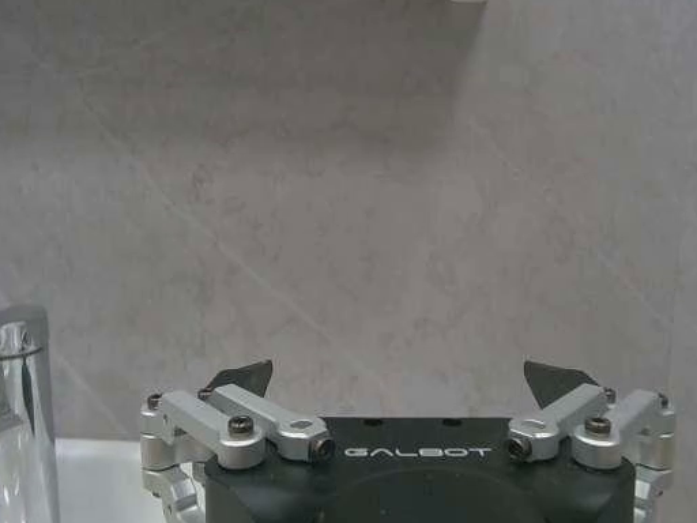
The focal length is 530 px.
Along the viewing direction, how far away is the spot at (375, 91)? In millimeters, please. Format: JSON -> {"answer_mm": 409}
what is distance between the spot at (117, 89) and the spot at (85, 229)
In millimeters, please. Format: JSON -> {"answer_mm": 115}
Distance, the spot at (375, 91) to the spot at (569, 180)? In millimeters, please. Format: JSON -> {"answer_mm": 168}
Find the distance between the spot at (569, 180) and the camera. In millimeters, please. Format: JSON -> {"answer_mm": 407}
